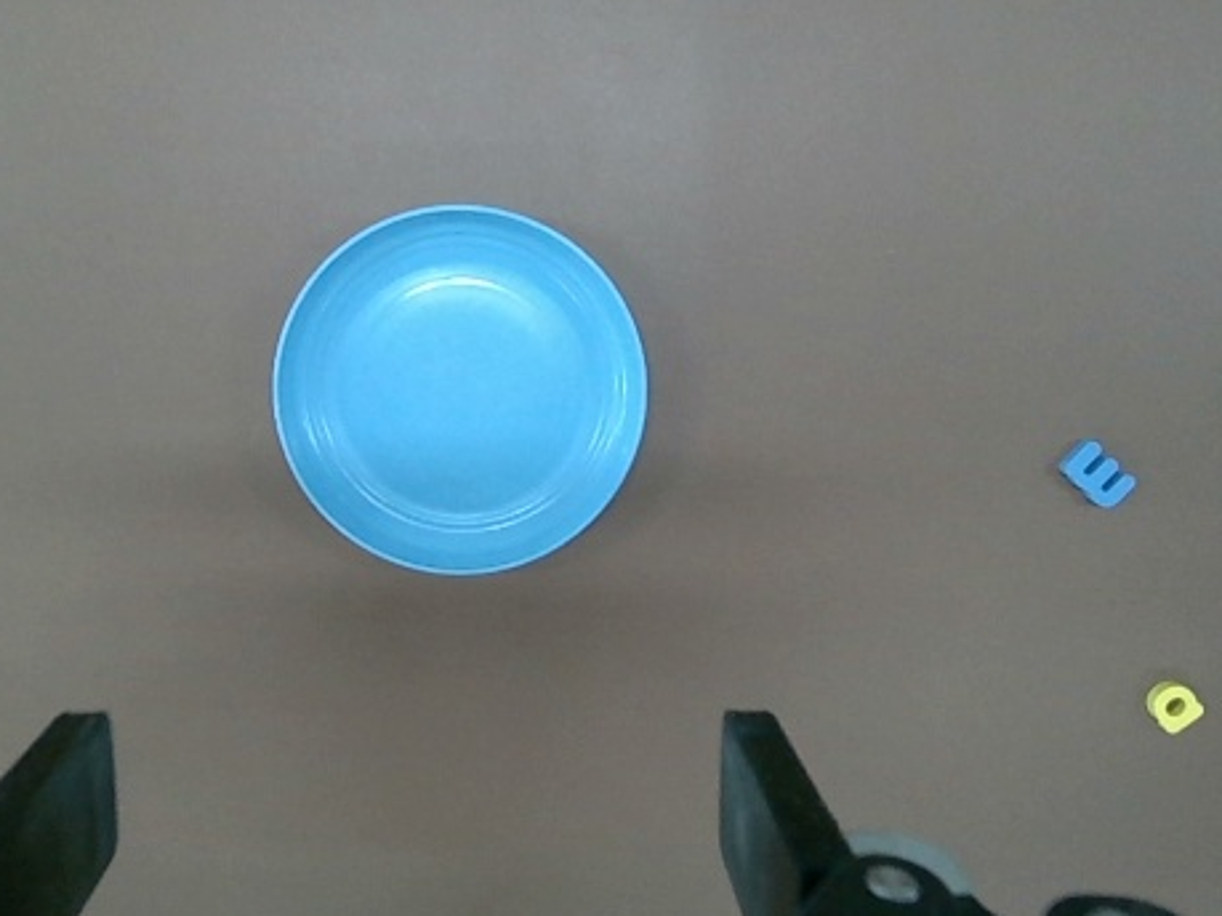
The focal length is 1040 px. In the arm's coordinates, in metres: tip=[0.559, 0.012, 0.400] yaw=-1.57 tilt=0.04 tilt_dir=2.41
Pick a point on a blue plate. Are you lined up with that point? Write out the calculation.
Blue plate: at (461, 374)
Going straight down, the gripper lands at: (486, 371)
Gap right in the picture ≈ -0.014 m
Gap up in the picture ≈ -0.001 m
Picture right, in the arm's axes = (cos(yaw), sin(yaw)) = (cos(-1.57), sin(-1.57)) = (0.001, -1.000)
Picture up, in the arm's axes = (-sin(yaw), cos(yaw)) = (1.000, 0.001)
Move = gap right · picture right + gap up · picture up = -0.014 · (0.001, -1.000) + (-0.001) · (1.000, 0.001) = (-0.001, 0.014) m
Goal = tip + move = (0.559, 0.012) + (-0.001, 0.014) = (0.558, 0.026) m
Length of the move = √((-0.001)² + 0.014²) = 0.014 m
Lined up (within 0.02 m)? 0.014 < 0.02, so yes
